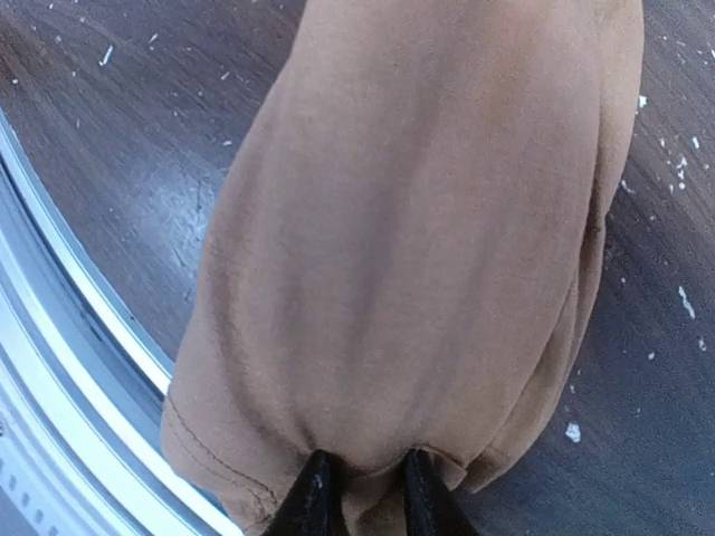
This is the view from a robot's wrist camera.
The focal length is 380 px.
- What distance separates point (585, 233) from point (682, 232), in centimeters? No need to be exact.
- 4 cm.
- Assess if point (637, 298) is at a larger distance from the camera than point (58, 410).
- Nope.
- Length of the straight line joining point (637, 298) and point (371, 72), in centimeters? No need to be exact.
- 10 cm.
- Tell me how far into the scene point (585, 233) sits, measured from the camera. Answer in centimeters. No need to be exact.
- 9 cm.
- From this vantage point, how far off is point (459, 192), in centimeters? No need to be exact.
- 9 cm.
